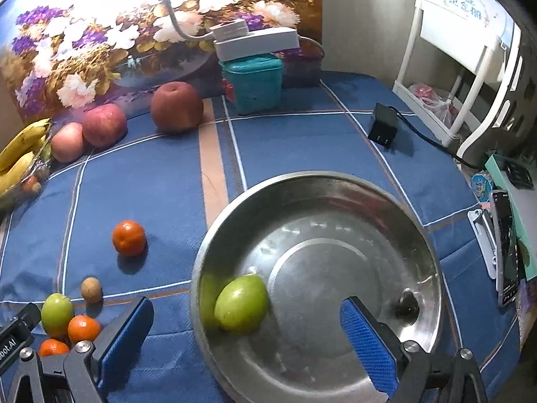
- In a per-half count of items, which half's total, left or right, does the black adapter not add to? Answer in JSON.
- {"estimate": "left"}
- Counting objects from the left edge of the photo, would the green apple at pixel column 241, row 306 be counted before the black adapter? Answer in JSON.
- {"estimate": "yes"}
- If you spun the picture half a turn, which of the green apple or the black adapter would sit lower in the frame? Answer in JSON.
- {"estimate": "the black adapter"}
